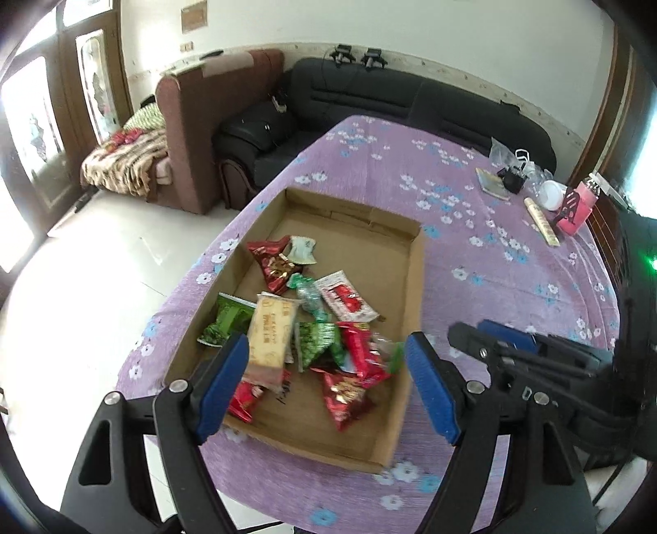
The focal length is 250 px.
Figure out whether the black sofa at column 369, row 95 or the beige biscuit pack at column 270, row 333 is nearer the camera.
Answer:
The beige biscuit pack.
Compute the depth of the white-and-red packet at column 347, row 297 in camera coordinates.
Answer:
Around 271 mm.
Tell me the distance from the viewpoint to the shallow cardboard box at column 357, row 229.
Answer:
Around 354 mm.
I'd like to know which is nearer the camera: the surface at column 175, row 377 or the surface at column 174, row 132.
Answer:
The surface at column 175, row 377.
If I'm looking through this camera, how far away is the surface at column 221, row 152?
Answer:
Around 1202 mm.
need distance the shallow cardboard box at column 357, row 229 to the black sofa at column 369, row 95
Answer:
Around 1319 mm.
